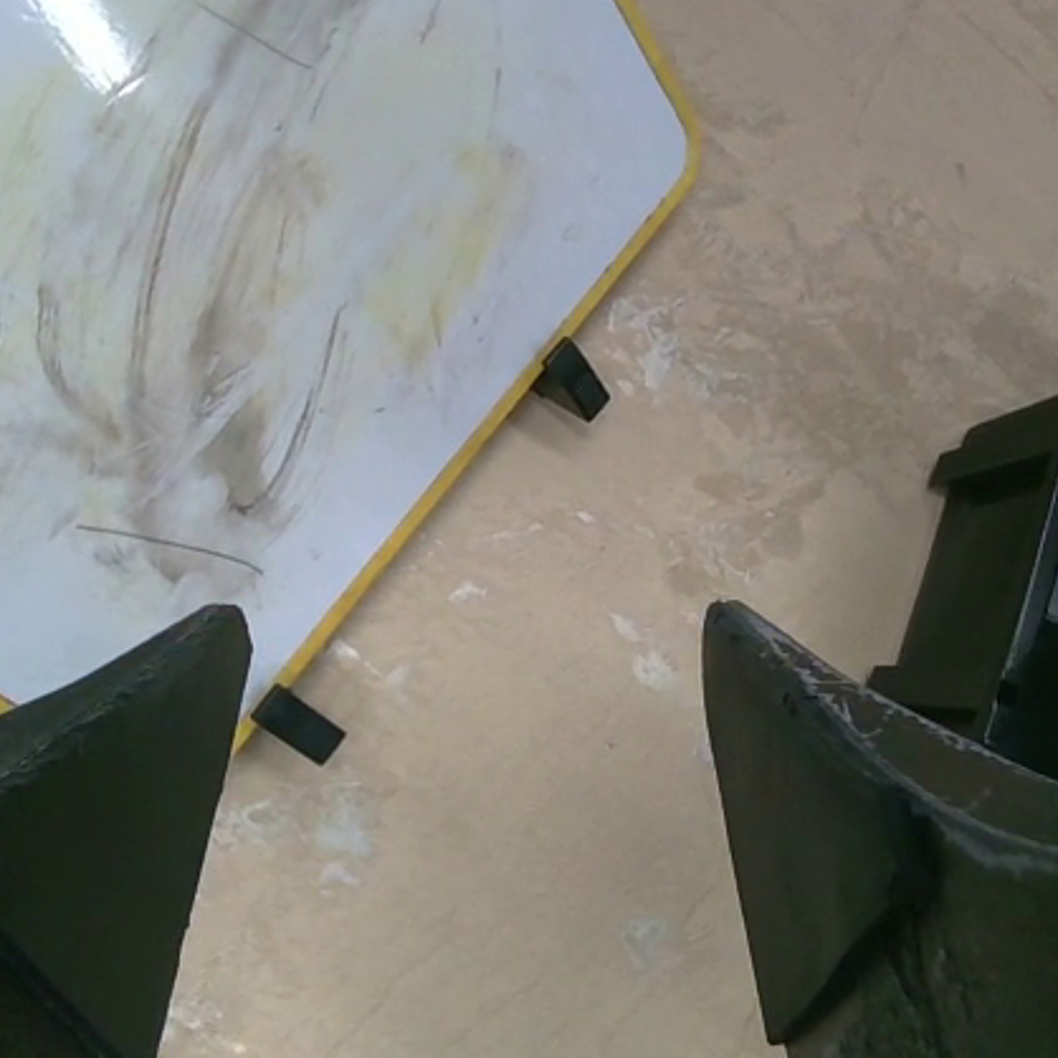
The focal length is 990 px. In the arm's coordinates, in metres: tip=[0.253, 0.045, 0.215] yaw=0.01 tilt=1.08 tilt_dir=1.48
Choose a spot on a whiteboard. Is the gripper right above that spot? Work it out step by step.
Whiteboard: at (211, 224)
Spot straight below the gripper: (393, 665)
Error right in the image ≈ -0.059 m
Error up in the image ≈ 0.115 m
Image right, in the arm's axes = (cos(yaw), sin(yaw)) = (cos(0.01), sin(0.01)) = (1.000, 0.010)
Image up, in the arm's axes = (-sin(yaw), cos(yaw)) = (-0.010, 1.000)
Move = error right × image right + error up × image up = -0.059 × (1.000, 0.010) + 0.115 × (-0.010, 1.000) = (-0.060, 0.114) m
New position = tip + move = (0.253, 0.045) + (-0.060, 0.114) = (0.193, 0.159) m
Distance to move = √((-0.060)² + 0.114²) = 0.129 m
Lined up (within 0.02 m)? 0.129 ≥ 0.02, so no
